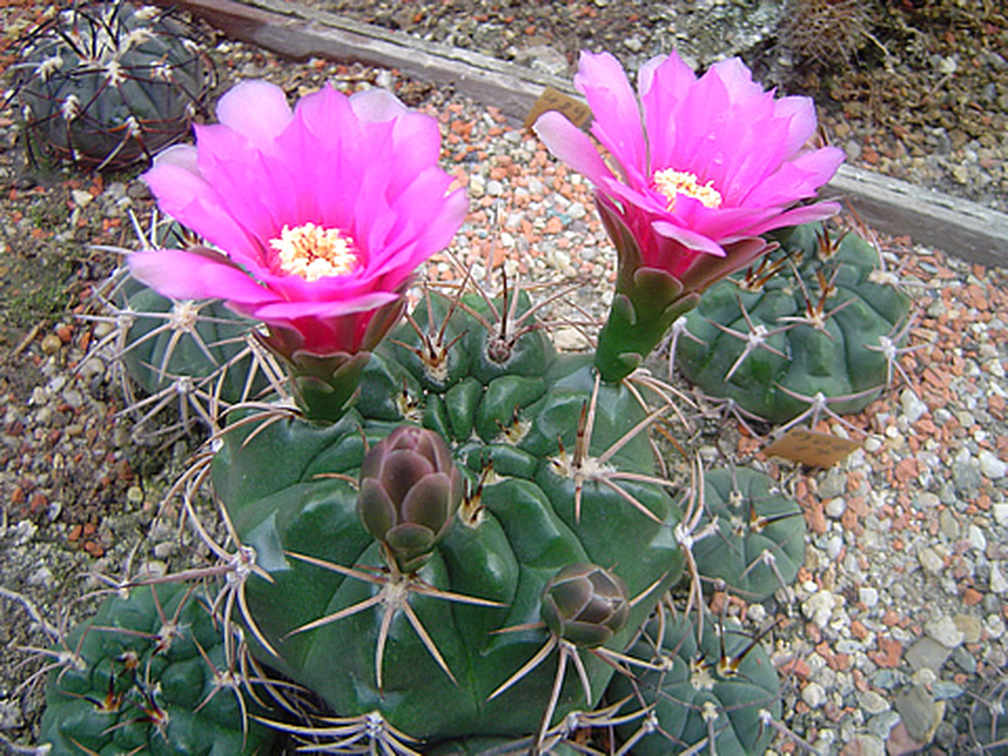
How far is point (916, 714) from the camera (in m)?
0.326
